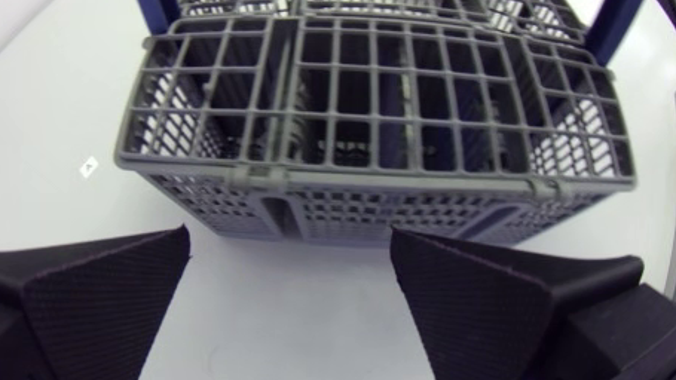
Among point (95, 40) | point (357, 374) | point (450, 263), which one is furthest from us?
point (95, 40)

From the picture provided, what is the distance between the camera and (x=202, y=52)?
0.127 m

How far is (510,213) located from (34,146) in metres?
0.396

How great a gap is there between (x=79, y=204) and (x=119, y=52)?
6.69 inches

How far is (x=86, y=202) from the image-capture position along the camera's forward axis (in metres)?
0.219

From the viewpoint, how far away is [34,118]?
247 mm

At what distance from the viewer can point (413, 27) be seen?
4.81 inches

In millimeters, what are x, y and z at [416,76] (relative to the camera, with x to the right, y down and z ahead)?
(30, -41, 119)

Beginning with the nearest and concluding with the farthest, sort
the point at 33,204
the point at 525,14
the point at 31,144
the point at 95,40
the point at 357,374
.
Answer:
the point at 525,14
the point at 357,374
the point at 33,204
the point at 31,144
the point at 95,40

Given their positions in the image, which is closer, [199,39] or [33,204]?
[199,39]

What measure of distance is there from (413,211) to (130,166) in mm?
113

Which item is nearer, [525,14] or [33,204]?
[525,14]

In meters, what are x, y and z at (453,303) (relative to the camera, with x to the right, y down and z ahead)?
(0.027, 0.026, 0.071)

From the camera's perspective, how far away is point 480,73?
0.384 ft

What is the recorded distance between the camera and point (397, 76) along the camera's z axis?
118 mm

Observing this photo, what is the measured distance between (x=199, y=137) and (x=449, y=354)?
0.102 meters

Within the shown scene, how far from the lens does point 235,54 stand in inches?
5.04

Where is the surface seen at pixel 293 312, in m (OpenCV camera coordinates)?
(-0.026, 0.077, 0.200)

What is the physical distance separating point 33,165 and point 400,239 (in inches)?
13.32

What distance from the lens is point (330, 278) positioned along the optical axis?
209 mm

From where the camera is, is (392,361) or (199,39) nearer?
(199,39)

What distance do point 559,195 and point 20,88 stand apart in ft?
1.677

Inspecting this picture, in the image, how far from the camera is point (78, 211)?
215 mm
